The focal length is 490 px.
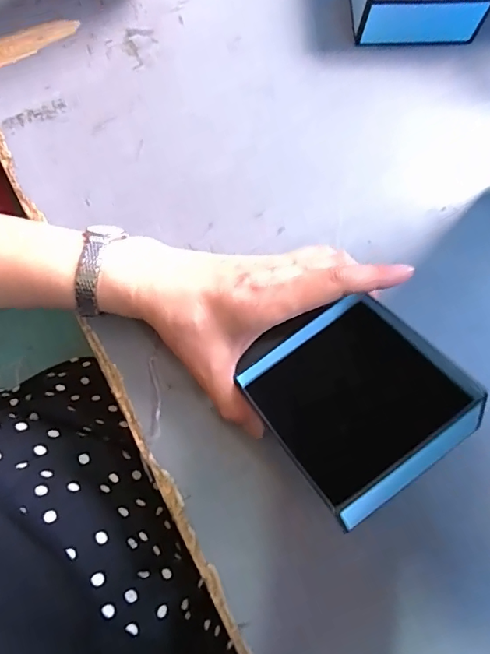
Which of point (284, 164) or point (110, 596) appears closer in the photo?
point (110, 596)

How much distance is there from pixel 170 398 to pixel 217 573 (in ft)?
0.359

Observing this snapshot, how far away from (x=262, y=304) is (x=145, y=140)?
0.599 ft

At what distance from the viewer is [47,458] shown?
1.195 ft

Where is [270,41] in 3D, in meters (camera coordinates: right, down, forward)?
(0.020, -0.231, 0.395)

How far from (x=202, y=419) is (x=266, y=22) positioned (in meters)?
0.322

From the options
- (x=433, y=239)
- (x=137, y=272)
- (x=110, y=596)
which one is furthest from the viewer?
(x=433, y=239)

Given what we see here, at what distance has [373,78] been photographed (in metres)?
0.397

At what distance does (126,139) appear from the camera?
36.9 centimetres

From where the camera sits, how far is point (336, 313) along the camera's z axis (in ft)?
1.002

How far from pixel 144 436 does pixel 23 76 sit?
293 mm

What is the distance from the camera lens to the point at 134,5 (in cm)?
39.6

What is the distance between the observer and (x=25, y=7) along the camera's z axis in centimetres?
40.1

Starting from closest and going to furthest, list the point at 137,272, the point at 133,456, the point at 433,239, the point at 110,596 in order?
1. the point at 137,272
2. the point at 110,596
3. the point at 433,239
4. the point at 133,456

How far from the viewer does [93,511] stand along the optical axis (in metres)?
0.349

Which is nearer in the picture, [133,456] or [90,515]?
[90,515]

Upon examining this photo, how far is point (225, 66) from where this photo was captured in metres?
0.387

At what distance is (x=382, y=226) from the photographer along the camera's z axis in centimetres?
36.2

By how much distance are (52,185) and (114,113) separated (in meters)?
0.076

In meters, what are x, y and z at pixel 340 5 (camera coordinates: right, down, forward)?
(0.080, -0.271, 0.412)

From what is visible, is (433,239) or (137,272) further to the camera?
(433,239)

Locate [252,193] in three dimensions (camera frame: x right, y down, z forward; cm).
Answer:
(0.5, -9.9, 36.2)

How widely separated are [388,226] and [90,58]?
268mm
